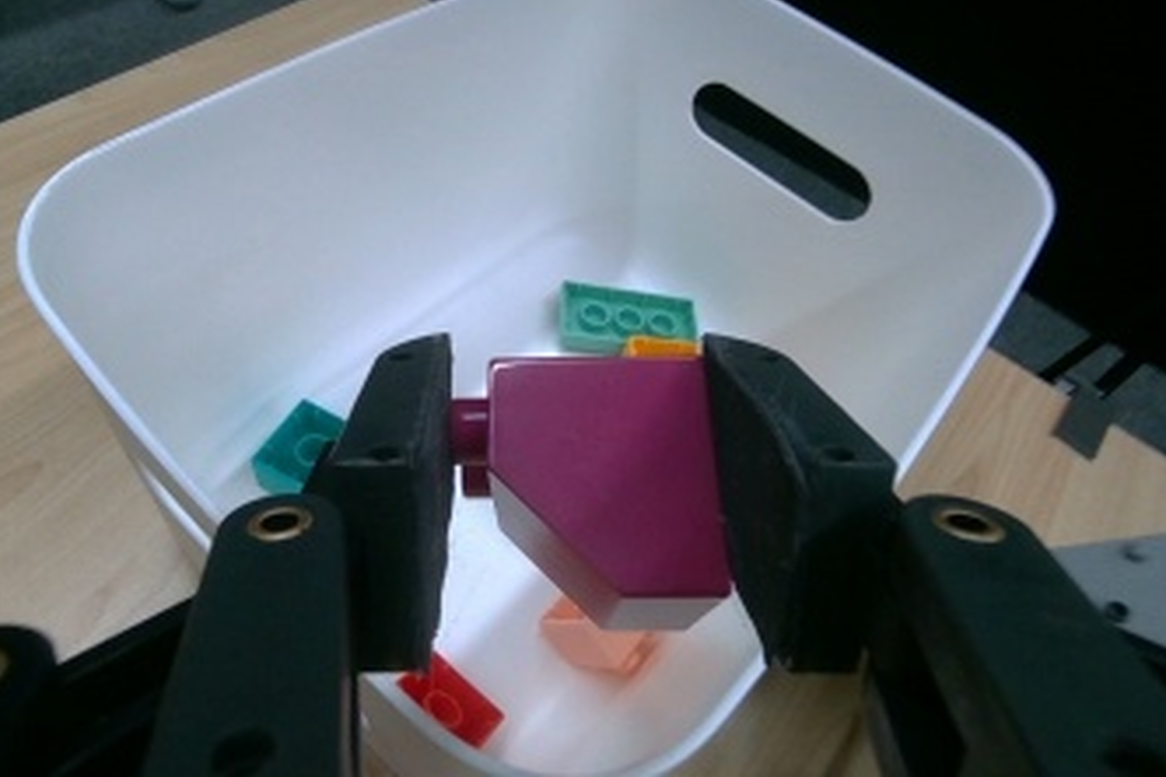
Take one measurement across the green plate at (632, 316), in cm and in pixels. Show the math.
Physical span ≈ 6.6 cm
Edge pixels: (558, 316), (695, 316)
Span in pixels = 695 - 558 = 137 px
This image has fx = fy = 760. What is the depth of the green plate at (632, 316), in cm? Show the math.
Distance from the camera = focal length * physical span / span in pixels = 760 * 6.6 / 137 = 36.6 cm
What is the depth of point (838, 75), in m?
0.270
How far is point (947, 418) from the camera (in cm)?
37.0
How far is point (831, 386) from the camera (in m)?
0.319
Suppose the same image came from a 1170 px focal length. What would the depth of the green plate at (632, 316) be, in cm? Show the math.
Distance from the camera = focal length * physical span / span in pixels = 1170 * 6.6 / 137 = 56.4 cm
